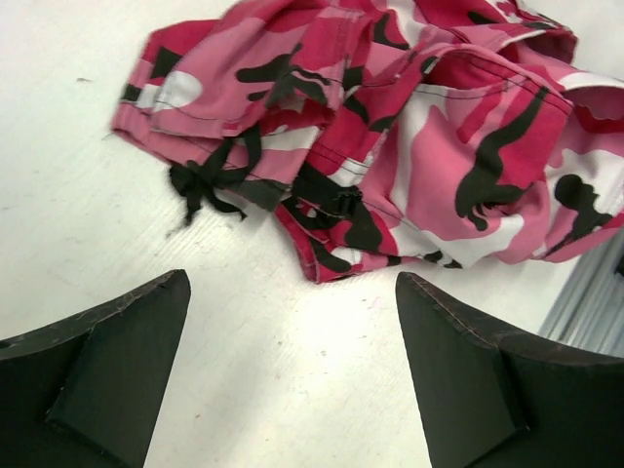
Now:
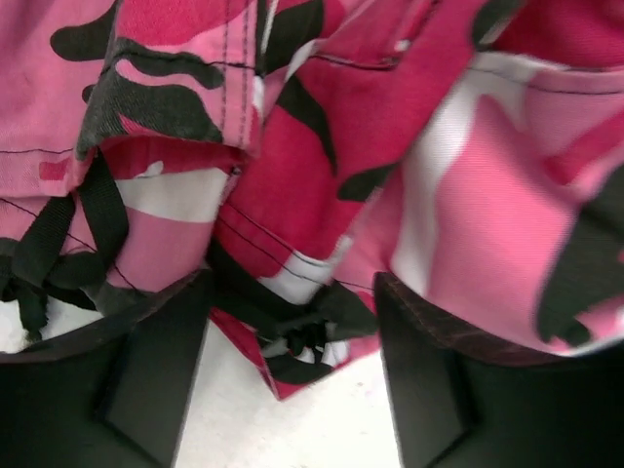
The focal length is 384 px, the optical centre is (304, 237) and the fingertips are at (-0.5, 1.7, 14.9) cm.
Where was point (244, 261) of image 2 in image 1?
[320, 168]
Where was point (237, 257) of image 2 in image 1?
[317, 167]
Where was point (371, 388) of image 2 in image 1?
[371, 305]
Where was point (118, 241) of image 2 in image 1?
[254, 162]
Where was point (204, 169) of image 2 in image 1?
[308, 126]
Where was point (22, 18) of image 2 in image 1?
[227, 64]
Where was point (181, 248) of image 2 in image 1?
[290, 161]
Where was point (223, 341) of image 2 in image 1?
[285, 250]
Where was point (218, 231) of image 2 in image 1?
[309, 157]
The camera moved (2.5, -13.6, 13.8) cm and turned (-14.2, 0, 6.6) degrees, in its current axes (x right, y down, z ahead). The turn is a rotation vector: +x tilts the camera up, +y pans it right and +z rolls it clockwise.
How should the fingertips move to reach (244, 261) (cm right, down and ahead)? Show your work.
Match in image 1: (320, 168)
Lens distortion: small
Without the rotation = (320, 168) rotated by (14.2, 0, -6.6) degrees = (307, 62)
Parallax in y = 62 − 261 = -199 px
Pixels from centre = 62 − 237 = -175 px
Depth = (focal length × move down − pixels from centre × move ahead) / parallax = (384 × (-13.6) − (-175) × 13.8) / (-199) = (-5222.4 − (-2415)) / (-199) = -2807.4 / (-199) = 14.1 cm
Right of the camera = (x − centre x) × depth / focal length = (244 − 304) × 14.1 / 384 = -2.2 cm
Down from the camera = (y − centre y) × depth / focal length = (261 − 237) × 14.1 / 384 = 0.9 cm
Offset = (right, down, depth) − fingertips = (-2.2, 0.9, 14.1) − (-0.5, 1.7, 14.9) = (-1.7, -0.8, -0.8) cm
Between the fingers? maybe
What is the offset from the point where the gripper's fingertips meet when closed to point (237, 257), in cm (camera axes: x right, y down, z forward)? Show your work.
Match in image 1: (317, 167)
Lens distortion: small
Without the rotation = (317, 167) rotated by (14.2, 0, -6.6) degrees = (303, 61)
Parallax in y = 61 − 257 = -196 px
Pixels from centre = 61 − 237 = -176 px
Depth = (focal length × move down − pixels from centre × move ahead) / parallax = (384 × (-13.6) − (-176) × 13.8) / (-196) = (-5222.4 − (-2428.8)) / (-196) = -2793.6 / (-196) = 14.3 cm
Right of the camera = (x − centre x) × depth / focal length = (237 − 304) × 14.3 / 384 = -2.5 cm
Down from the camera = (y − centre y) × depth / focal length = (257 − 237) × 14.3 / 384 = 0.7 cm
Offset = (right, down, depth) − fingertips = (-2.5, 0.7, 14.3) − (-0.5, 1.7, 14.9) = (-2.0, -1.0, -0.6) cm
Between the fingers? maybe
